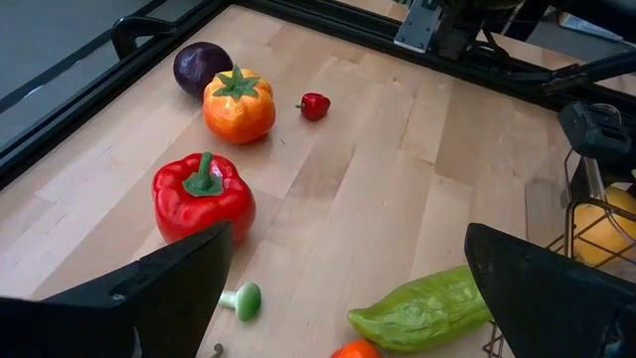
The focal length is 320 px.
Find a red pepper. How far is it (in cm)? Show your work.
Pixel: (204, 194)
Opposite edges: (153, 198), (253, 198)
Span in the image = 253 - 153 = 100 px
Physical span: about 7.1 cm
Distance from the camera = focal length * physical span / span in the image = 320 * 7.1 / 100 = 22.7 cm
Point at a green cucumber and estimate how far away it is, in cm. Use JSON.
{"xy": [422, 313], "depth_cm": 23.5}
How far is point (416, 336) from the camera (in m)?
0.23
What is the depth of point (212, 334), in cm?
24.6
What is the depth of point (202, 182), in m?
0.23
